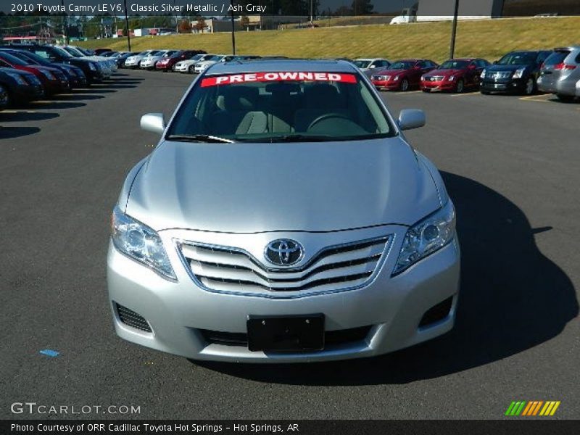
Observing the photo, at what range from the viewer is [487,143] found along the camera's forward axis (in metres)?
10.1

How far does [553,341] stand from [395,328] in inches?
50.1

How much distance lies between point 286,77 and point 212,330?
2.52 m

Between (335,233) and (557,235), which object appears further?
(557,235)

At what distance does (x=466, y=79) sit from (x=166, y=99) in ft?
39.7

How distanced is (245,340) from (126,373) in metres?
0.85

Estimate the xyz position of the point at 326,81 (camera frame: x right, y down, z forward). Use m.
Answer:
(0.30, -1.10, 4.43)

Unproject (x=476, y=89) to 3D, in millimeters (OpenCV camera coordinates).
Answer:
(8078, -5537, 23562)

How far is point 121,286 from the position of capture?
2.78m

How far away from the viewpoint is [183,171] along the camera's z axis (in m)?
3.25

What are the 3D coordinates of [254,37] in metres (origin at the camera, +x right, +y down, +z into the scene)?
(-4.65, -23.37, 70.62)

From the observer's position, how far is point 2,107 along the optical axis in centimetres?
1483

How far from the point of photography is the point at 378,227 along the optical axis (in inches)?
105

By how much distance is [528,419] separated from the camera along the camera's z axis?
2.65 meters

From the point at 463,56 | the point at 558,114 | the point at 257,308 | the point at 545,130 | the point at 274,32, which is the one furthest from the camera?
the point at 274,32

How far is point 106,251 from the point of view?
15.8 feet

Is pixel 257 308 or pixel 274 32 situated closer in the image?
pixel 257 308

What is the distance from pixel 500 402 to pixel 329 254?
1.18 m

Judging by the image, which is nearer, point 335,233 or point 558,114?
point 335,233

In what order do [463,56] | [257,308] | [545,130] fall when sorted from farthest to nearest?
[463,56] → [545,130] → [257,308]

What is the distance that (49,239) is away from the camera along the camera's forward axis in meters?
5.17

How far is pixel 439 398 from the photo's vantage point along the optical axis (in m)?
2.79

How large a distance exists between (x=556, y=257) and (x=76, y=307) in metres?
3.84
